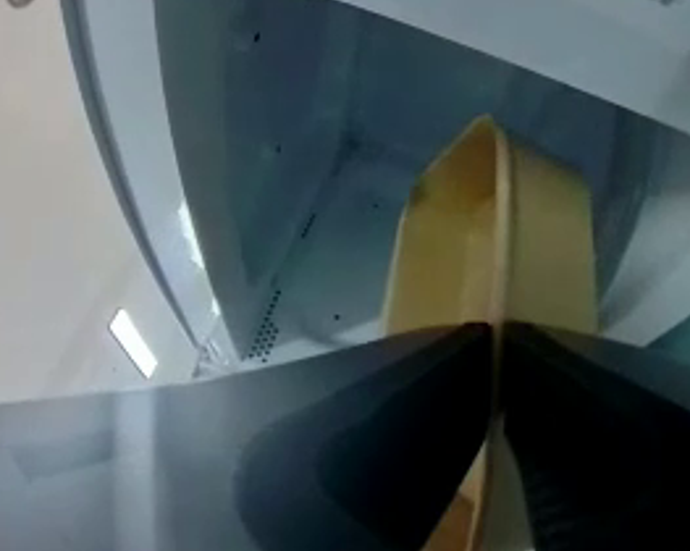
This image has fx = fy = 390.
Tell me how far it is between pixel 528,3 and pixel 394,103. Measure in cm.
33.2

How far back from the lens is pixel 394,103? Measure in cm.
36.5

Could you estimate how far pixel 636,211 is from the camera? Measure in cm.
13.8

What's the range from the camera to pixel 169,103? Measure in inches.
4.5

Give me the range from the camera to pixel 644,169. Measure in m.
0.132

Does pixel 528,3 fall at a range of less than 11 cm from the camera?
Yes.

